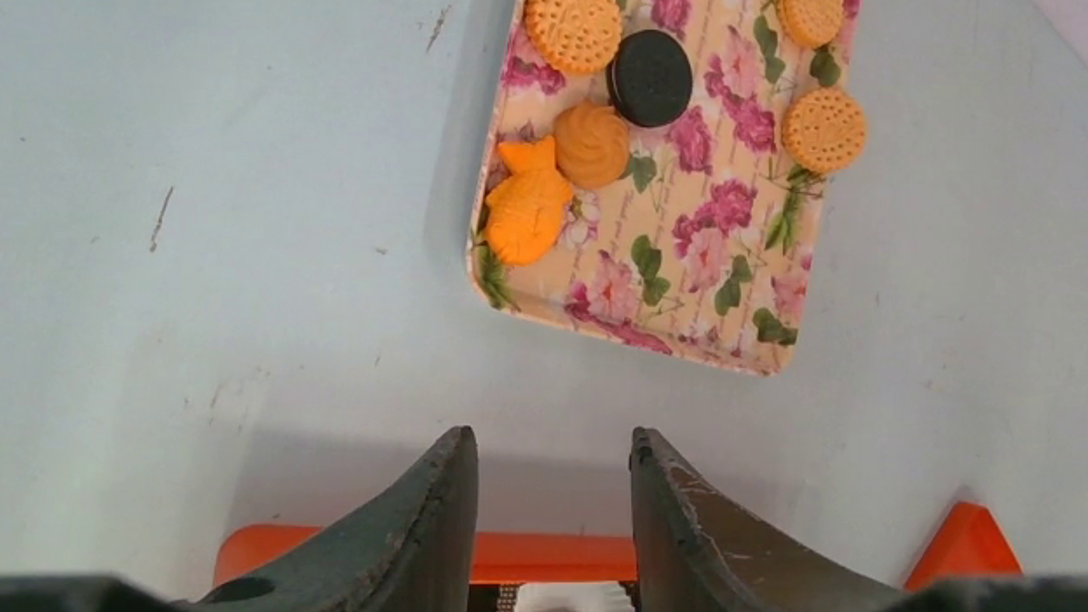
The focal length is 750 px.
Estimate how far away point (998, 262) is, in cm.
57.1
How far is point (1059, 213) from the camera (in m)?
0.613
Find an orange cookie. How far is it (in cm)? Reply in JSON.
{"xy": [574, 23], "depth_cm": 34.3}
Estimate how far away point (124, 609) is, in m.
0.034
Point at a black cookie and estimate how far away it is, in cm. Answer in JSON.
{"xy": [651, 79], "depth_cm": 36.6}
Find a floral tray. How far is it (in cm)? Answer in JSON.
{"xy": [672, 276], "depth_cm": 39.9}
